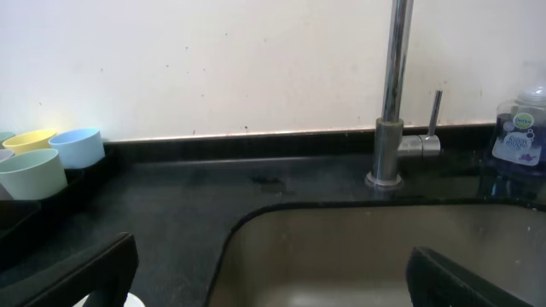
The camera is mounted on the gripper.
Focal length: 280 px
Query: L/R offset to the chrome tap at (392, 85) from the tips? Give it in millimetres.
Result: 138 right
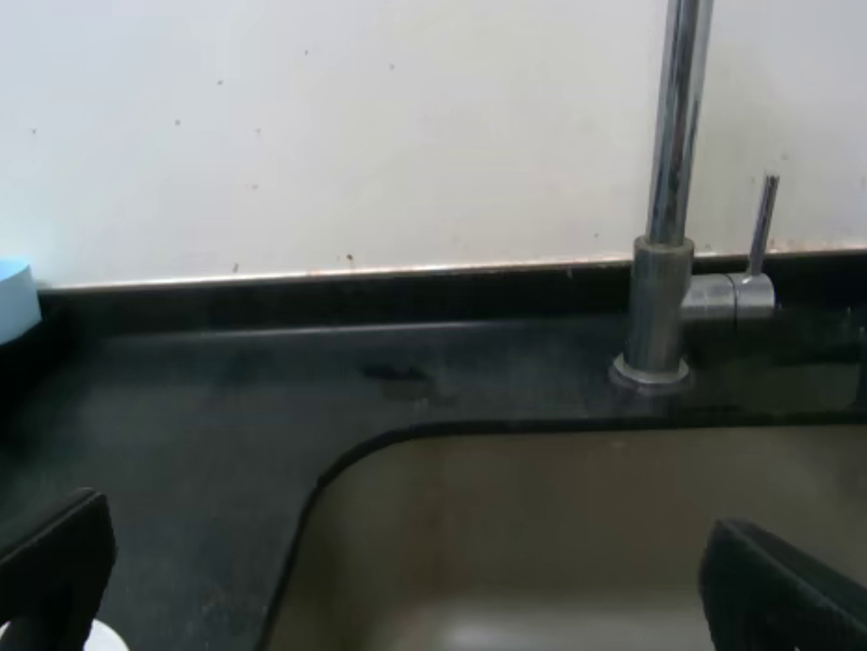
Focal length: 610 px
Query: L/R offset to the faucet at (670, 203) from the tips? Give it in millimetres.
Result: 142 right
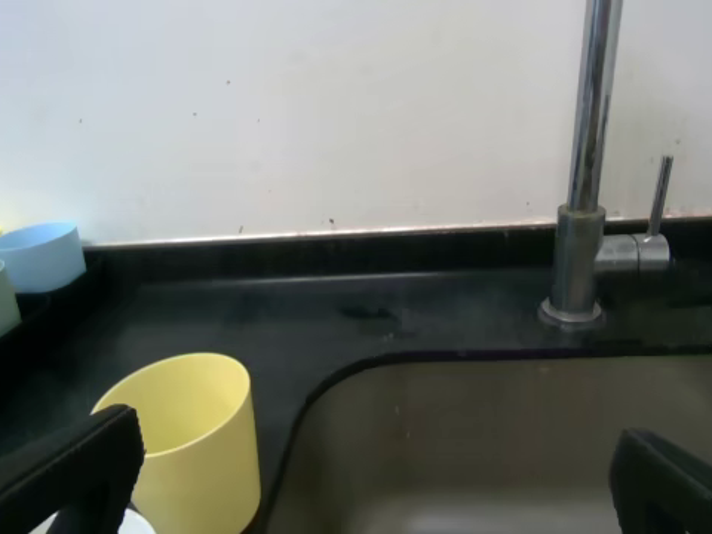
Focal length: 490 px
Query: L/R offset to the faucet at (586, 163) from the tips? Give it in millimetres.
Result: 141 right
